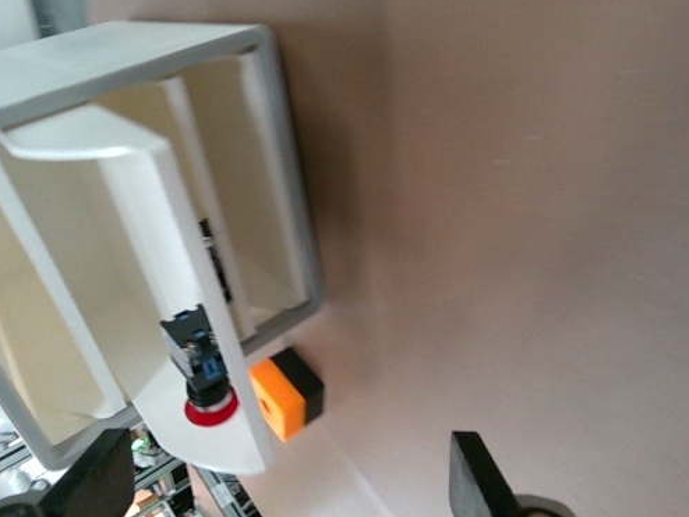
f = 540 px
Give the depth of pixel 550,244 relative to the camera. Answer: 30.4 cm.
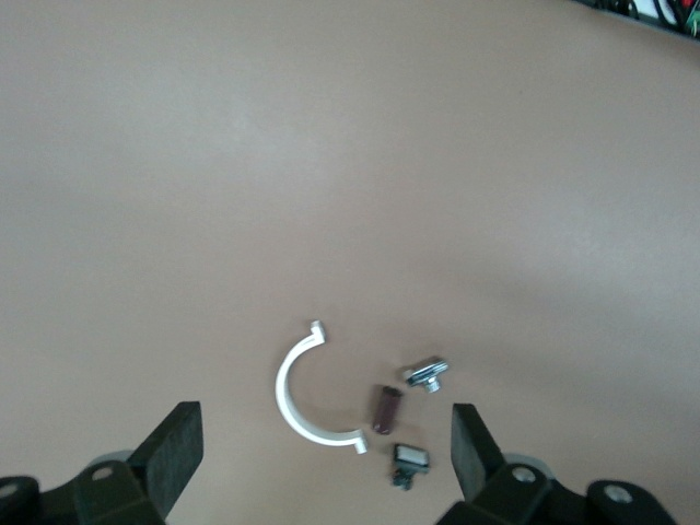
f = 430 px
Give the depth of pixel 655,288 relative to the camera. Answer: 56.7 cm.
